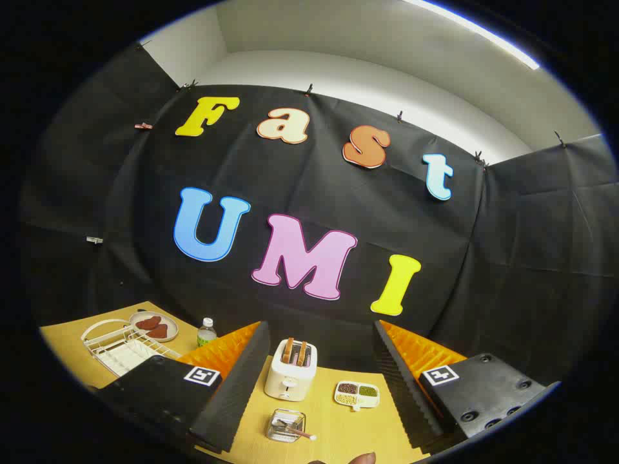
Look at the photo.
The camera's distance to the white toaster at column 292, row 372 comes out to 0.411 metres.
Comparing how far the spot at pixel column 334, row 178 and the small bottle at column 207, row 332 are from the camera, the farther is the spot at pixel column 334, row 178.
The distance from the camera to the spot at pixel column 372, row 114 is 0.861 metres.
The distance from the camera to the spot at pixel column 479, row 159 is 0.865 metres.
